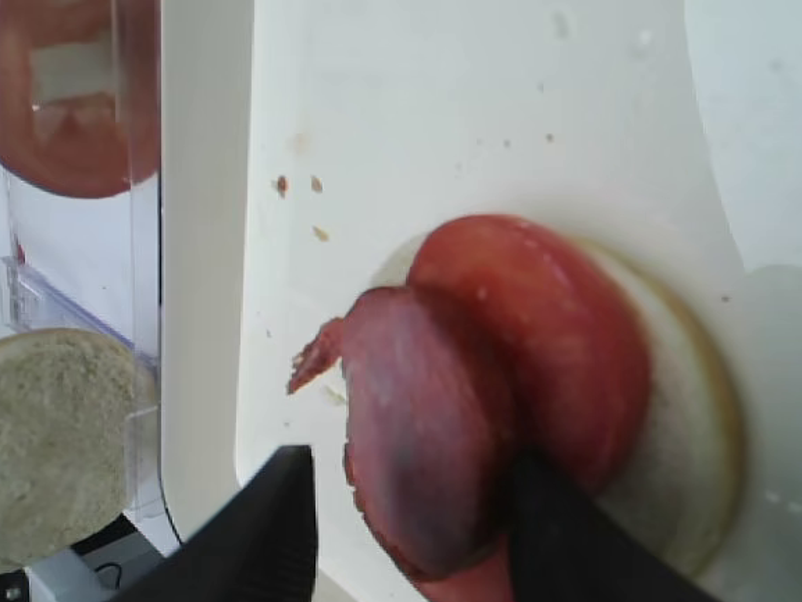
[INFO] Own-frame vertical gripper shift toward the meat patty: up
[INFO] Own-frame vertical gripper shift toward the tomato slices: up
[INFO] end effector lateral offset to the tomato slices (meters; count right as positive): 0.028
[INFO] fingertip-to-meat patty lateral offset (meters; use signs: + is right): 0.001
